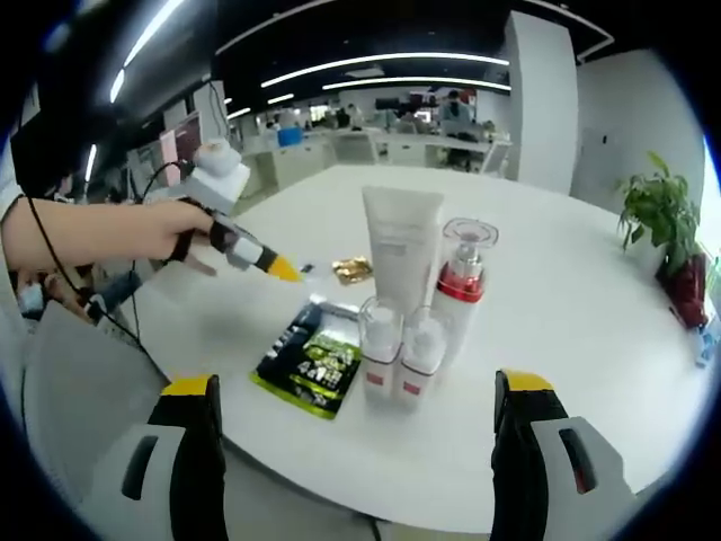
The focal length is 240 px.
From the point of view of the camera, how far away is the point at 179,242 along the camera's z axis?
0.716 ft

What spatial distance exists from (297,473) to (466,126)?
4308 mm

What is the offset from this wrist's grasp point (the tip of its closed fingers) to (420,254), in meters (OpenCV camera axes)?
(0.037, -0.069, 0.048)

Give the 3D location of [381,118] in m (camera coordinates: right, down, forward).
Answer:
(0.469, -2.850, 3.787)

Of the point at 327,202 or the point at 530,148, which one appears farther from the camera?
the point at 530,148

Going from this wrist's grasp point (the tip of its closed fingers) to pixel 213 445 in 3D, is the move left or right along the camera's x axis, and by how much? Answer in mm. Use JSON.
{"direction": "left", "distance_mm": 58}

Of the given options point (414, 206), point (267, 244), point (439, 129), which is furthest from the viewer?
point (439, 129)

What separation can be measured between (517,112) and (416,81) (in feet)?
7.81

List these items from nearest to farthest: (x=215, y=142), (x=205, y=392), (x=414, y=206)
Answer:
(x=205, y=392) → (x=414, y=206) → (x=215, y=142)

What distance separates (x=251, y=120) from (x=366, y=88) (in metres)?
2.46

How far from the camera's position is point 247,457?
0.545 ft

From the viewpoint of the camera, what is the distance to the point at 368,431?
19.3 cm

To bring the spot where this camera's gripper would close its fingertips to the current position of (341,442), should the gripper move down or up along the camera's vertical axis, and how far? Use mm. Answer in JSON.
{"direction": "down", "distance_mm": 106}

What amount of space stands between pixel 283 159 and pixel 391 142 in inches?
53.47

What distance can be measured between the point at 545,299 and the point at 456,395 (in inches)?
9.38

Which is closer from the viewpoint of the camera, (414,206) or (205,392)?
(205,392)

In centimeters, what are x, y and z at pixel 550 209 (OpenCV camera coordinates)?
(67.8, -21.9, 60.9)

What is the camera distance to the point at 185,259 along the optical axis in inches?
9.48

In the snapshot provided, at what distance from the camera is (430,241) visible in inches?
6.65

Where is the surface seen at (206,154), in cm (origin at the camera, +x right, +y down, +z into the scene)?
(-15.7, -12.3, 19.4)

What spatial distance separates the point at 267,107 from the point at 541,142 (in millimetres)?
4988

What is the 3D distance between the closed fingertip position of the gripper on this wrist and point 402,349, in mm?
41

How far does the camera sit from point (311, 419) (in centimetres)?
20.5

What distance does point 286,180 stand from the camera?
2809 mm

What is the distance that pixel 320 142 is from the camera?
2.44m

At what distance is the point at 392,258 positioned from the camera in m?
0.19

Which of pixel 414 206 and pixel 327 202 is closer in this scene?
pixel 414 206
